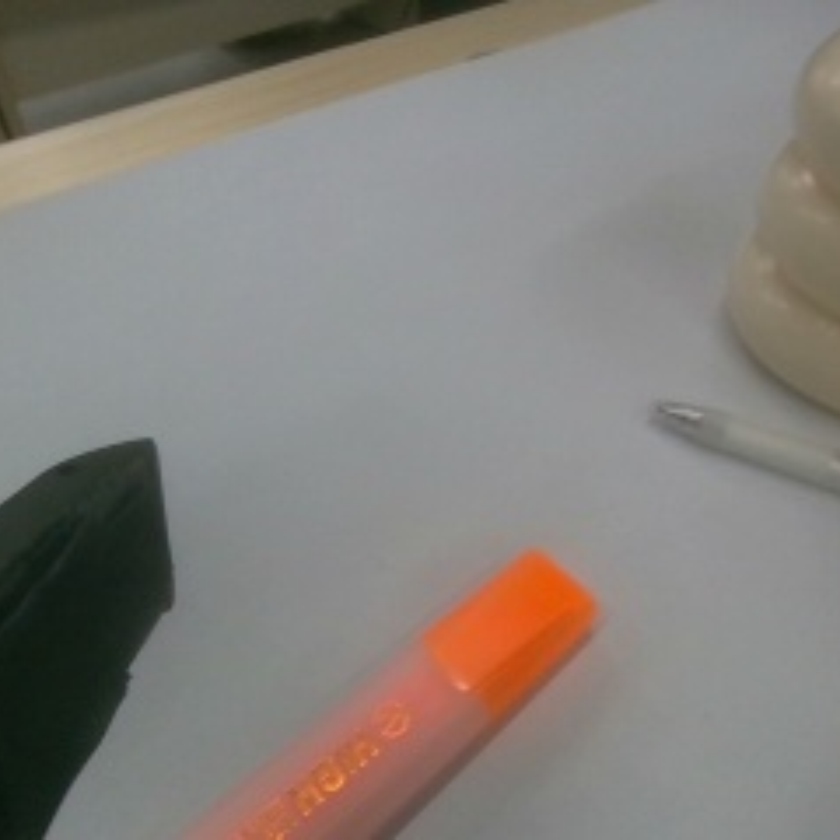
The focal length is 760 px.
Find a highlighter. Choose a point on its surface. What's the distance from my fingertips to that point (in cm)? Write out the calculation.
Where the fingertips would meet: pixel (502, 471), depth ~ 11.4 cm
Highlighter: pixel (449, 698), depth ~ 16.5 cm
Ahead = object depth - fingertip depth = 16.5 - 11.4 = 5.1 cm
Right of the fingertips ~ -0.7 cm
Down from the fingertips ~ 5.3 cm
Distance = sqrt(ahead**2 + right**2 + down**2) = sqrt(5.1**2 + (-0.7)**2 + 5.3**2) = 7.4 cm
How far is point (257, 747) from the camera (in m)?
0.169
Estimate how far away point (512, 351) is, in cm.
26.1
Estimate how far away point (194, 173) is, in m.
0.331
